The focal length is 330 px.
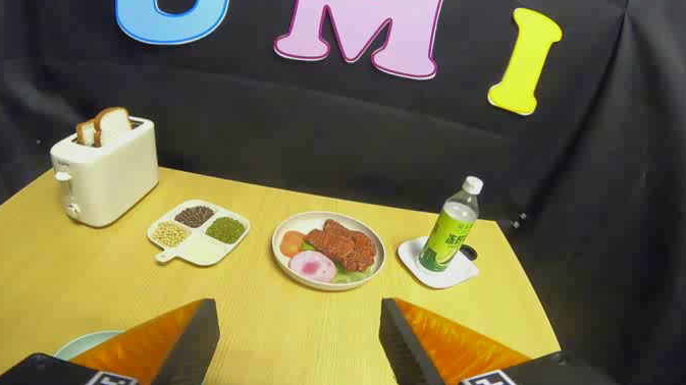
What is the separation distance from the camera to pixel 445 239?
518 millimetres

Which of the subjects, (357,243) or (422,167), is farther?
(422,167)

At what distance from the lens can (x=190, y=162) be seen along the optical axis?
742 millimetres

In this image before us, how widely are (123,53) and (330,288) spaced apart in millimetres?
703

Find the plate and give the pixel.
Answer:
[84, 346]

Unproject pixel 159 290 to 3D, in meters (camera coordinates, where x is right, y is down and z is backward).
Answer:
(-0.273, 0.176, -0.432)

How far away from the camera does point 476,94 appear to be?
0.65 metres

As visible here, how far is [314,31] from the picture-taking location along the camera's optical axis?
56.4cm

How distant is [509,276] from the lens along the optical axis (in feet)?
1.95

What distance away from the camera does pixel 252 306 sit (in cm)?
45.4

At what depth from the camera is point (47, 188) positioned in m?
0.56

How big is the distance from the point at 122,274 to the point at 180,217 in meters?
0.18

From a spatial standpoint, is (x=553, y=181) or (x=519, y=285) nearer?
(x=519, y=285)

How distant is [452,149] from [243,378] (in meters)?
0.66

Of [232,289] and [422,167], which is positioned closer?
[232,289]

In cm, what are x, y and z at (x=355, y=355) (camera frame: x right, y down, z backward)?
(2.2, 25.6, -40.6)

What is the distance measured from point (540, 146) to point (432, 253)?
473mm

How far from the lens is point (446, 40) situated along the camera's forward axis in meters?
0.58
